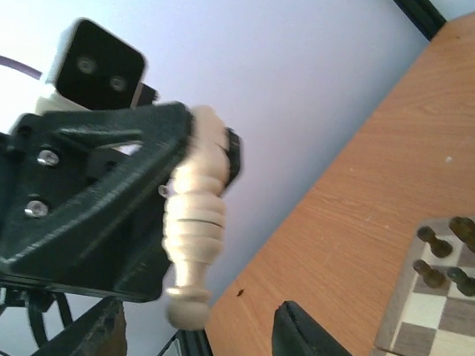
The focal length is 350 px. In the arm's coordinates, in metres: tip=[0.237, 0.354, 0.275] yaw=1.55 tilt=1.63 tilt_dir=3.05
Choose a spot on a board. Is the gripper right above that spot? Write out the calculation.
Board: at (429, 337)
Going straight down, the gripper lands at: (203, 313)
Offset right in the image ≈ 0.011 m
Offset up in the image ≈ 0.142 m, after correcting for the viewing angle (in raw pixels, the point is below the landing spot)
Image right, in the arm's axes = (cos(yaw), sin(yaw)) = (cos(1.55), sin(1.55)) = (0.021, 1.000)
Image up, in the arm's axes = (-sin(yaw), cos(yaw)) = (-1.000, 0.021)
Move = offset right * image right + offset up * image up = 0.011 * (0.021, 1.000) + 0.142 * (-1.000, 0.021) = (-0.142, 0.014) m
New position = tip + move = (0.237, 0.354) + (-0.142, 0.014) = (0.095, 0.368) m
Length of the move = sqrt((-0.142)^2 + 0.014^2) = 0.143 m
Lined up (within 0.02 m)? 0.143 >= 0.02, so no
